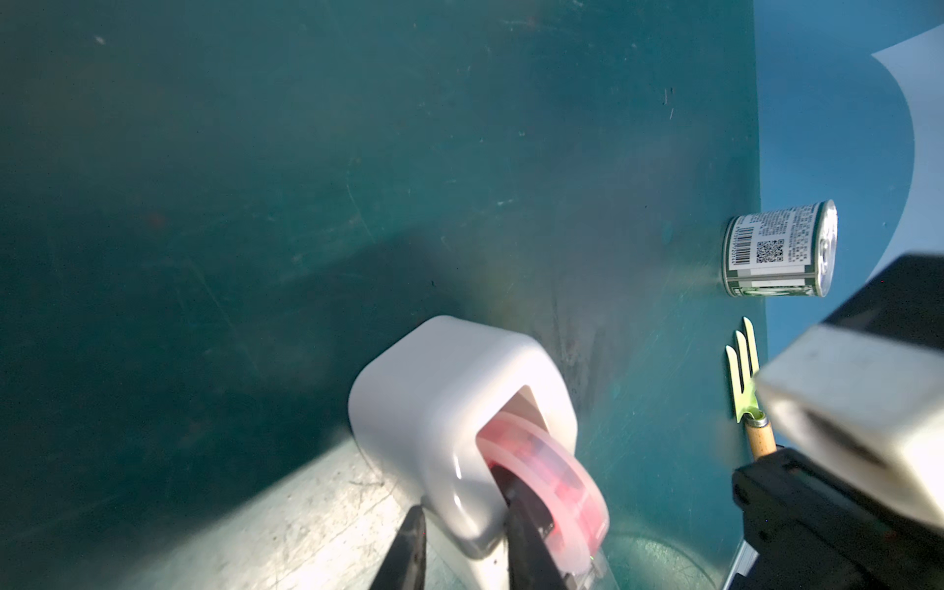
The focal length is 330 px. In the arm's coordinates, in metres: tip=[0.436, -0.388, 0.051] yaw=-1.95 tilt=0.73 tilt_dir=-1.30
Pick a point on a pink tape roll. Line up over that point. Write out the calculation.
Pink tape roll: at (516, 445)
Spot straight below the gripper: (468, 488)
Offset right in the picture ≈ 0.011 m
Offset up in the picture ≈ 0.012 m
Picture right, in the arm's axes = (cos(yaw), sin(yaw)) = (cos(-1.95), sin(-1.95)) = (-0.370, -0.929)
Picture up, in the arm's axes = (-sin(yaw), cos(yaw)) = (0.929, -0.370)
Move = offset right * picture right + offset up * picture up = 0.011 * (-0.370, -0.929) + 0.012 * (0.929, -0.370) = (0.007, -0.015) m
New position = tip + move = (0.436, -0.388) + (0.007, -0.015) = (0.443, -0.403) m
Length of the move = sqrt(0.007^2 + (-0.015)^2) = 0.017 m
Already lined up (within 0.02 m)? 0.017 < 0.02, so yes
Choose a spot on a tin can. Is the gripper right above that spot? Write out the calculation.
Tin can: at (778, 244)
Spot straight below the gripper: (468, 488)
Offset right in the picture ≈ 0.322 m
Offset up in the picture ≈ 0.085 m
Picture right, in the arm's axes = (cos(yaw), sin(yaw)) = (cos(-1.95), sin(-1.95)) = (-0.370, -0.929)
Picture up, in the arm's axes = (-sin(yaw), cos(yaw)) = (0.929, -0.370)
Move = offset right * picture right + offset up * picture up = 0.322 * (-0.370, -0.929) + 0.085 * (0.929, -0.370) = (-0.040, -0.331) m
New position = tip + move = (0.436, -0.388) + (-0.040, -0.331) = (0.396, -0.719) m
Length of the move = sqrt((-0.040)^2 + (-0.331)^2) = 0.333 m
Lined up (within 0.02 m)? 0.333 >= 0.02, so no
